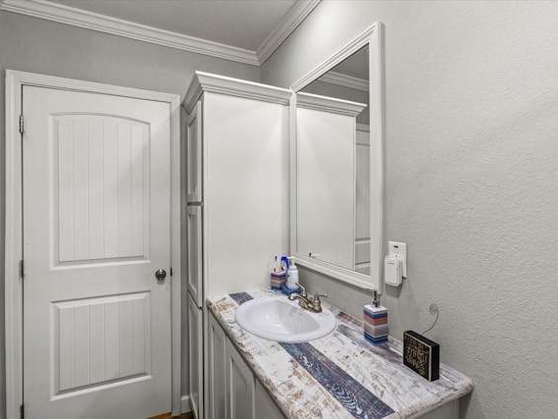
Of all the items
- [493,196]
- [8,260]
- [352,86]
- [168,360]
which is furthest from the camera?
[168,360]

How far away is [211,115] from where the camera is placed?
1.61 m

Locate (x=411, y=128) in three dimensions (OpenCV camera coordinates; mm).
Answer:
(468, -288, 1065)

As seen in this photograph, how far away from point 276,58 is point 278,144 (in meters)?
0.71

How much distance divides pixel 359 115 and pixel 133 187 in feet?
4.74

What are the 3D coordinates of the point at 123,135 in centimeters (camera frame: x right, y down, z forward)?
(-98, -46, 189)

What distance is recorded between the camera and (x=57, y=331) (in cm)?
176

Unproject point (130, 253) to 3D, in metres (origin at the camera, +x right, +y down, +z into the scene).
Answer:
(-0.95, 0.28, 1.91)

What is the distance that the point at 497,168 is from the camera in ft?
2.70

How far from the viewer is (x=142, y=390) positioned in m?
1.94

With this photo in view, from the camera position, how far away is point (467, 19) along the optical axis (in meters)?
0.90

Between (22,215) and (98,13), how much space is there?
1279 millimetres

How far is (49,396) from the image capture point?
1.74m

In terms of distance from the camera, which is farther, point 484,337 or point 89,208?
point 89,208

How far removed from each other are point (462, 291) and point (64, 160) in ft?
6.80

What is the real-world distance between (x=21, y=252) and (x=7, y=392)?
2.49ft

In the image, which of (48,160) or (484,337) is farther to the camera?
(48,160)

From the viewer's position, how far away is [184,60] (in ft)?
6.86

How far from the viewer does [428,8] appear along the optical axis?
101cm

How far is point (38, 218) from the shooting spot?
67.1 inches

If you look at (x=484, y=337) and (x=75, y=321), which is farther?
(x=75, y=321)

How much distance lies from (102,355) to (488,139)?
2.24 metres

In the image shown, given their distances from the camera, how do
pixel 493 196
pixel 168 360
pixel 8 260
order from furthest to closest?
pixel 168 360 → pixel 8 260 → pixel 493 196
